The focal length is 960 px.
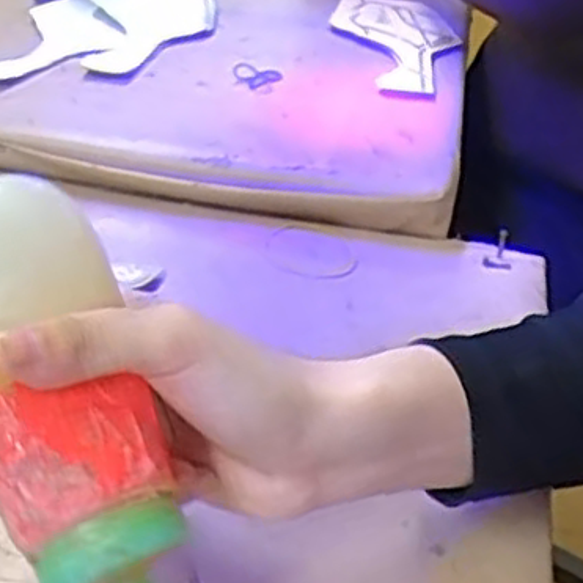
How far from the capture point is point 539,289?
52.8cm

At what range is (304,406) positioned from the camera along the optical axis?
30.6 cm

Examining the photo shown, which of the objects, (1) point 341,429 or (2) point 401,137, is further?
(2) point 401,137

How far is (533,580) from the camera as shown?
1.211 feet

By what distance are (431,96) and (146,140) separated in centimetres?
19.3

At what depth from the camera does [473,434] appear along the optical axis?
0.343m

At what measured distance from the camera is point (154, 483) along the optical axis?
273 mm

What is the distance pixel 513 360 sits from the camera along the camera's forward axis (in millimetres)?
356

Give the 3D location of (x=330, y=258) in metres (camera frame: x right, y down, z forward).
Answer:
(0.022, -0.019, 0.536)

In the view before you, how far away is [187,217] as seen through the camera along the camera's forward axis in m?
0.556

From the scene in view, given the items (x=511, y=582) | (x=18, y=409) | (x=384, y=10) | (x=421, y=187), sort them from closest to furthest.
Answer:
1. (x=18, y=409)
2. (x=511, y=582)
3. (x=421, y=187)
4. (x=384, y=10)

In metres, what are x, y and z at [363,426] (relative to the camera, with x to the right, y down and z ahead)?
(0.023, 0.044, 0.318)

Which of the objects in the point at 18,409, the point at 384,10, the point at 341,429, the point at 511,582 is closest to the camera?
the point at 18,409

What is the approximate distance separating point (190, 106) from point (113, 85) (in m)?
0.056

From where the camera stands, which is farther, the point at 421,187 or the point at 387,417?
the point at 421,187

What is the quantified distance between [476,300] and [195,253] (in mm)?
153

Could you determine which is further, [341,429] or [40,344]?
[341,429]

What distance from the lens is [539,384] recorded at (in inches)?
13.99

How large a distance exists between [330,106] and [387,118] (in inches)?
1.47

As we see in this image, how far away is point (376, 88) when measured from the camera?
63.9 centimetres

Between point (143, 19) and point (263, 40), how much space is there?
0.313ft

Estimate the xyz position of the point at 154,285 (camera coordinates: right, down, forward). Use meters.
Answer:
(-0.072, -0.003, 0.502)

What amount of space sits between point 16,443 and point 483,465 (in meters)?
0.173
